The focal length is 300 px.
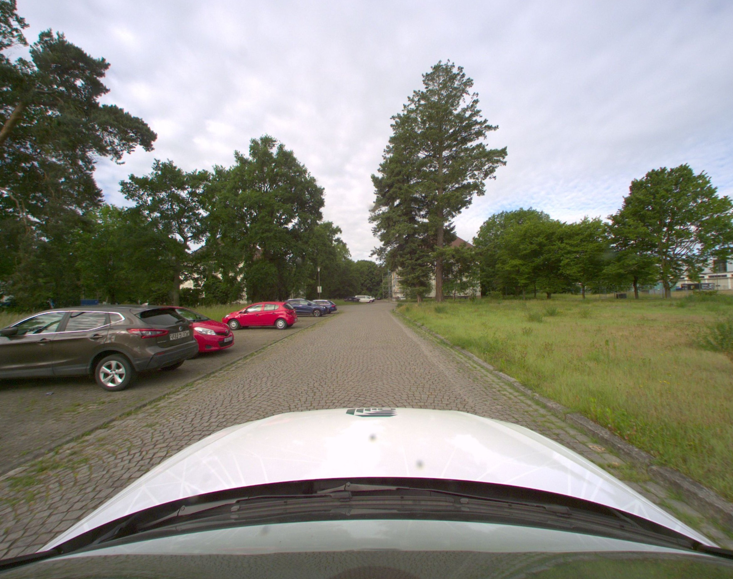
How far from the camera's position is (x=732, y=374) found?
511 centimetres

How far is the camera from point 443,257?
33.1 meters

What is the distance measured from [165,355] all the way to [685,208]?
125ft

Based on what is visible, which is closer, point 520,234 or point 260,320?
point 260,320

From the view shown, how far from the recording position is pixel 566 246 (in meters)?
37.7

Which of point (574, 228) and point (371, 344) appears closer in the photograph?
point (371, 344)

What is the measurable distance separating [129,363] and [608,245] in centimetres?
3743

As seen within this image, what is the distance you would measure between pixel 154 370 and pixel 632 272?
36.2 m

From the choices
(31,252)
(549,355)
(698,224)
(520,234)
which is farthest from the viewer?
(520,234)

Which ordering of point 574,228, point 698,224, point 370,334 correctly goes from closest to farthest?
point 370,334 → point 698,224 → point 574,228

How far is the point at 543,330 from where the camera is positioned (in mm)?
11305

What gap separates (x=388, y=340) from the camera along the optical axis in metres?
10.8

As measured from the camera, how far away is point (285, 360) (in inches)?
299

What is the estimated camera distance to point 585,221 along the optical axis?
36929 mm

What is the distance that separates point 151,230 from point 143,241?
1.40 meters

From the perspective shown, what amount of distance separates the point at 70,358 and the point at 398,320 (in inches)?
677

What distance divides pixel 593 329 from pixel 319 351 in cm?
994

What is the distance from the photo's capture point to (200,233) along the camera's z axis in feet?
117

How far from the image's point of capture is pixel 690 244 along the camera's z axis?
2527 cm

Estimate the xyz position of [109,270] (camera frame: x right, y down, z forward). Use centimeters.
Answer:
(-4156, -304, 4902)

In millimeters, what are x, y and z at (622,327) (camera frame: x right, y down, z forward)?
(9700, 1425, 11482)

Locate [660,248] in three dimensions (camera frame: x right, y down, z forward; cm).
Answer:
(2496, -339, 2574)

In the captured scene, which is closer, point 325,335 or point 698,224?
point 325,335
